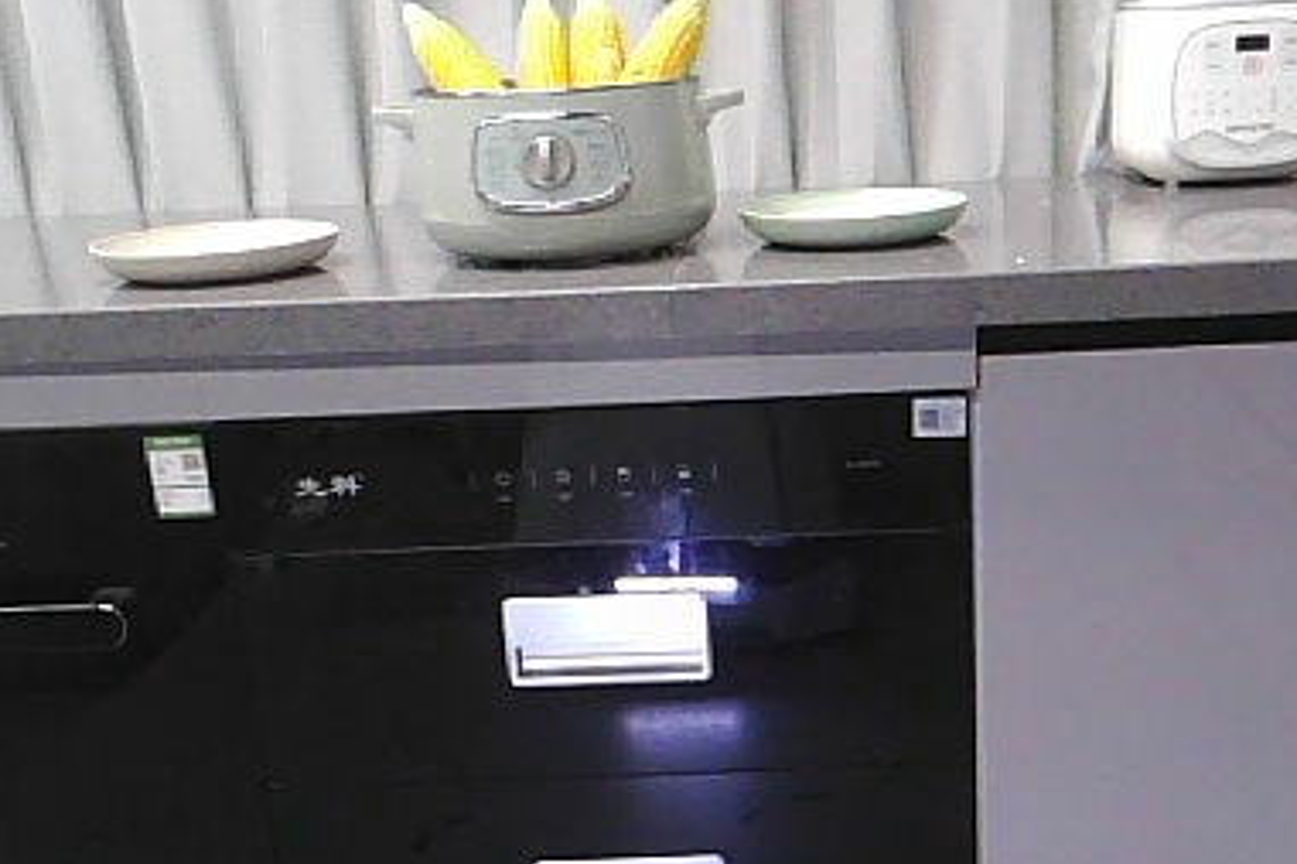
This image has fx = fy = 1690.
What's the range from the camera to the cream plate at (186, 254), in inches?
52.1 in
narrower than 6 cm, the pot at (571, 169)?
nope
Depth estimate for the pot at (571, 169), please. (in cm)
129.9 cm
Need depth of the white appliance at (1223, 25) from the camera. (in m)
1.576 m
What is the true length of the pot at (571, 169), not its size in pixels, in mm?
238 mm
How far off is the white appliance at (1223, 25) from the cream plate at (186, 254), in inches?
37.0 in
